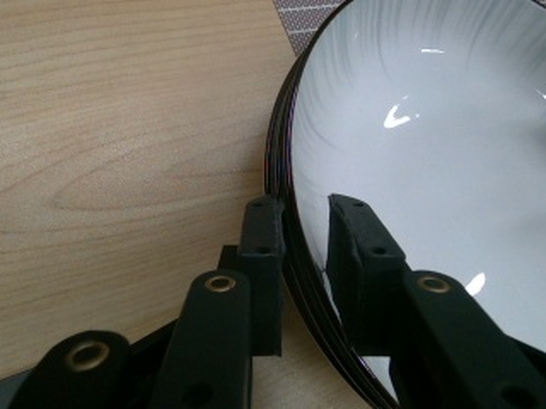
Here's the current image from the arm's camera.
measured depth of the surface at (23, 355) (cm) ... 11.1
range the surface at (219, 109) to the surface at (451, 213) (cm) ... 10.8
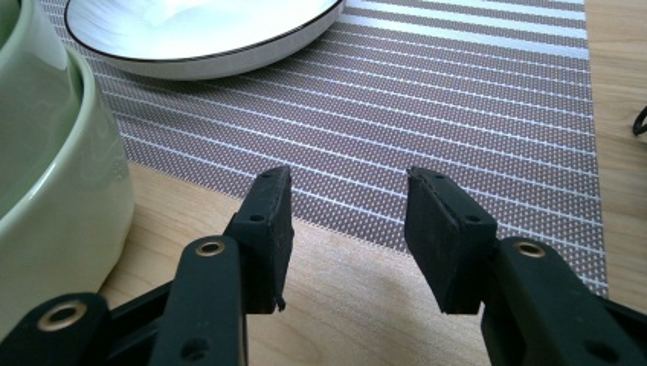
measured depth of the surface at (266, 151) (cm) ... 16.2
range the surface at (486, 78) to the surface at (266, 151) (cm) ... 12.8
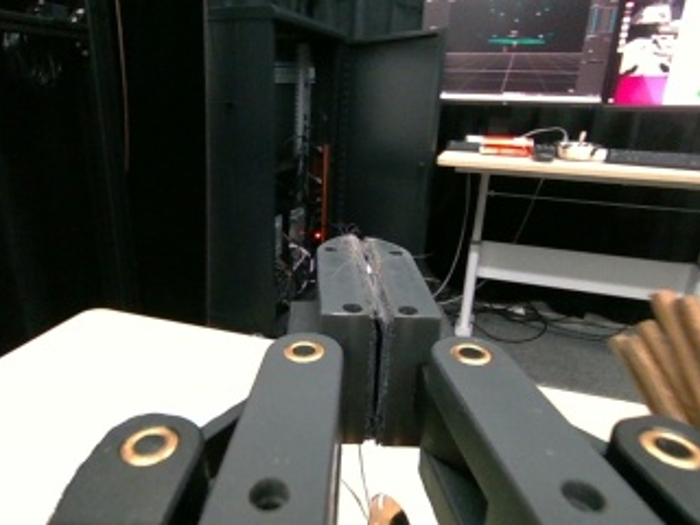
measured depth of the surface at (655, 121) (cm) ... 171.2
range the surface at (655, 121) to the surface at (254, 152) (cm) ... 138.7
